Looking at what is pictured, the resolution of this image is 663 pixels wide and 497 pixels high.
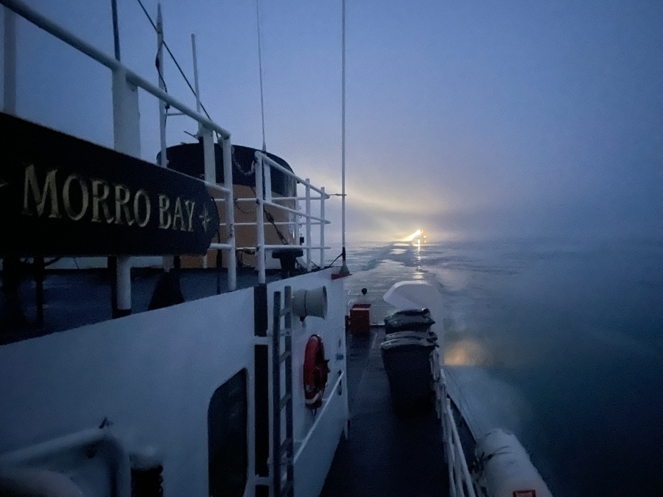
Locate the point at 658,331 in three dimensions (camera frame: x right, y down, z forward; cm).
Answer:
(3412, 861, 4025)

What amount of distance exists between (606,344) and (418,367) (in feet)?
121

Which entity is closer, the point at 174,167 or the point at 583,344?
the point at 174,167

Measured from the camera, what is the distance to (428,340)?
24.1 feet

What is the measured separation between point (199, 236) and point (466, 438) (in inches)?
281

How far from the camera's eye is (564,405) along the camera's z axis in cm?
2052

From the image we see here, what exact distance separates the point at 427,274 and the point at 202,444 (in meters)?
58.5

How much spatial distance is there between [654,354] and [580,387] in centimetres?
1433

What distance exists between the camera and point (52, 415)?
1311 millimetres

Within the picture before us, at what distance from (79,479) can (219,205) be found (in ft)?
15.3

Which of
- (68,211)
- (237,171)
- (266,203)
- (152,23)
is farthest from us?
(237,171)

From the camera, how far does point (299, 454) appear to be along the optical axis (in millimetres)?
3781

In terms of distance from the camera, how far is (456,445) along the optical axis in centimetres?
393

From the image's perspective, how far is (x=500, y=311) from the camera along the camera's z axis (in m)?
42.3

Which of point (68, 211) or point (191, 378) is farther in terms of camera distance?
point (191, 378)

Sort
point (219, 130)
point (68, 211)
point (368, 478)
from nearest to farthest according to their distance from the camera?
point (68, 211), point (219, 130), point (368, 478)

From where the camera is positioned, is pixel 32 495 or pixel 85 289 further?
pixel 85 289

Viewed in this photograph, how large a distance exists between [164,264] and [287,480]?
1.90 m

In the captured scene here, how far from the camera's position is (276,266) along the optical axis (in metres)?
7.02

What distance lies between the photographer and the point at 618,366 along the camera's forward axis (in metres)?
29.0

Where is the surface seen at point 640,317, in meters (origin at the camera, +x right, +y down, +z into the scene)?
(36.81, 8.26, 46.03)

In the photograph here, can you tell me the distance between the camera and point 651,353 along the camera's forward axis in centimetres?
3253

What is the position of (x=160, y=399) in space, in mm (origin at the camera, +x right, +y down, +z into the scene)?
(-854, 755, 1923)
